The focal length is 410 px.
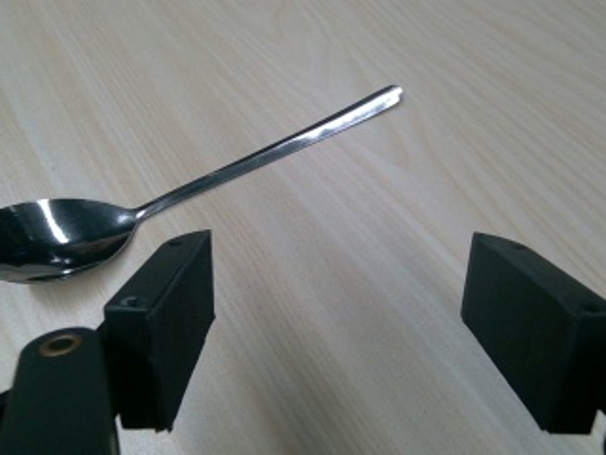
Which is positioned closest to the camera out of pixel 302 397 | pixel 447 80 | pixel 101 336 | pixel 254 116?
pixel 101 336

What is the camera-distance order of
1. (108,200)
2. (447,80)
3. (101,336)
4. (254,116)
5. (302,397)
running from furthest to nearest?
(447,80) > (254,116) > (108,200) > (302,397) > (101,336)

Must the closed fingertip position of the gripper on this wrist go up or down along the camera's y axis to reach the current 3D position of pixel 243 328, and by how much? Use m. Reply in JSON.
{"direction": "down", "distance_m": 0.030}

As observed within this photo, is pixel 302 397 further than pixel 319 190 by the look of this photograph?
No

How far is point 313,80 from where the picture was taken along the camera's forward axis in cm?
20.2

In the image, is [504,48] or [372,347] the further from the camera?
[504,48]

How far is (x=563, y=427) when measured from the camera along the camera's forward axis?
73 mm

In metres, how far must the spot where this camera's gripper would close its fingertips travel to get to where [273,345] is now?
0.052

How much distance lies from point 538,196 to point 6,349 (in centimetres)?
21.8

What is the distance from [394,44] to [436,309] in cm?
14.2

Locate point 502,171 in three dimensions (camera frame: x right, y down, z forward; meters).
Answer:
(0.091, -0.025, 0.188)

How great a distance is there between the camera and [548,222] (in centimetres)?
17.8

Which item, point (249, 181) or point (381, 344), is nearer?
point (381, 344)

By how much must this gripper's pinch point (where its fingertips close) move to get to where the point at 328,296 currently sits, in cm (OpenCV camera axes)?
(0.2, 2.0, 4.3)

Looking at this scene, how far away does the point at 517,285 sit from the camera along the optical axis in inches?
3.17

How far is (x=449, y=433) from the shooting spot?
0.455 ft

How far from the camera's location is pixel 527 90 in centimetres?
21.2

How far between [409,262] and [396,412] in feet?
0.183

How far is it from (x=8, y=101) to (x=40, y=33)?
0.044 metres

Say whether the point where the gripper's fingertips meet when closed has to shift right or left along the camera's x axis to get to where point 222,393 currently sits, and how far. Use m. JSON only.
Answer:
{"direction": "left", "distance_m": 0.035}

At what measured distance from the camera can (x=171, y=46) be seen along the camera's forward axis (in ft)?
0.669

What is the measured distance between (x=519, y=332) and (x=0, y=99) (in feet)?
0.719

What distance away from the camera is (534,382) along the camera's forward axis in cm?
7.6

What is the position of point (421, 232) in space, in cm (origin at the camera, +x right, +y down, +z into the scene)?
(4.9, 0.2, 17.1)

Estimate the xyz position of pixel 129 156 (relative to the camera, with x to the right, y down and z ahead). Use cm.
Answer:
(-7.4, -3.0, 17.5)

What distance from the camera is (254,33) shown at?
0.697ft

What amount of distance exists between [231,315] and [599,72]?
0.755 ft
